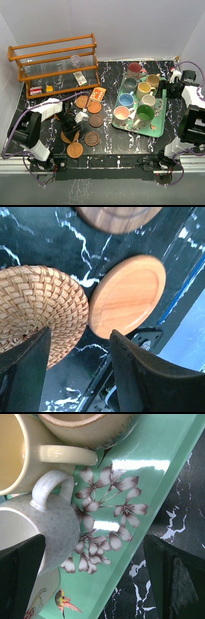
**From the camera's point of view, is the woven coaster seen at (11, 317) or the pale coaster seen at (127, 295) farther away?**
the pale coaster

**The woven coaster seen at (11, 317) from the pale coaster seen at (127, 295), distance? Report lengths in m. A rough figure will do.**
0.10 m

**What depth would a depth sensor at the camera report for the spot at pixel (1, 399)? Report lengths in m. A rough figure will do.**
0.06 m

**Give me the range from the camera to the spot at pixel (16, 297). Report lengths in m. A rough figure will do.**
0.11 m

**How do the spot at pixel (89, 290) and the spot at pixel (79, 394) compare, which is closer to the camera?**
the spot at pixel (89, 290)

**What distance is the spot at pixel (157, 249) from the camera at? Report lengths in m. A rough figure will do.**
0.18 m

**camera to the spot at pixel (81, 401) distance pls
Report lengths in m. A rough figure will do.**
0.27 m

